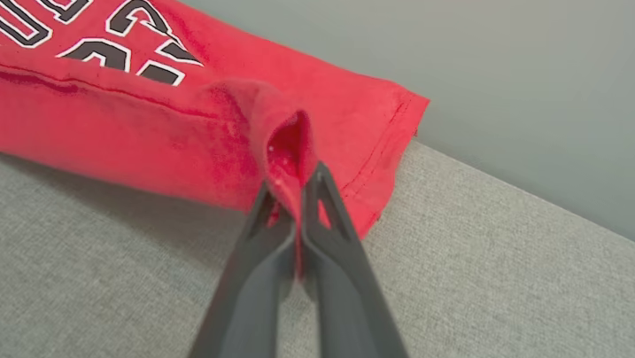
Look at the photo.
Question: How much more distant from the viewpoint is pixel 634,59 than pixel 121,165?
Answer: It's 19.4 cm farther away.

Question: How far is pixel 450,283 from me, looking through this camera?
Answer: That's 23.1 cm.

Question: What distance is pixel 401,20 from the camera at?
Answer: 43.1 cm, roughly.

Question: Between pixel 71,73 and pixel 450,283, what's the distance?
Answer: Looks like 20.3 cm.

Question: what's the real distance pixel 121,165 to pixel 634,59
Answer: The distance is about 40.2 cm.

Question: Please report the distance between the lens and pixel 144,235.
Answer: Approximately 20.6 cm.

